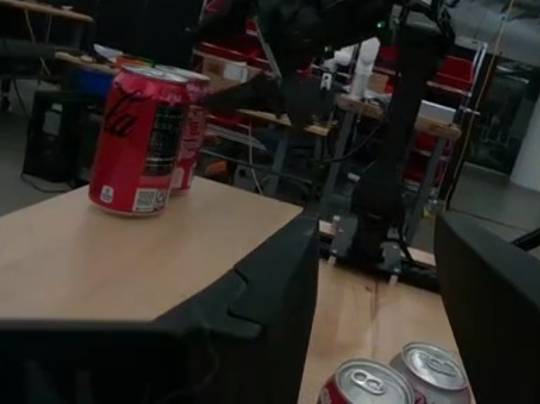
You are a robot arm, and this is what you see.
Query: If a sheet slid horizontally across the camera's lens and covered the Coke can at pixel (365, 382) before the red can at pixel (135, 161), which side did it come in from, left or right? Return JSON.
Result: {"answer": "right"}
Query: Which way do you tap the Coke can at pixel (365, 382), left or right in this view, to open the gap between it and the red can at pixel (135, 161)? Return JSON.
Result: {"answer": "right"}
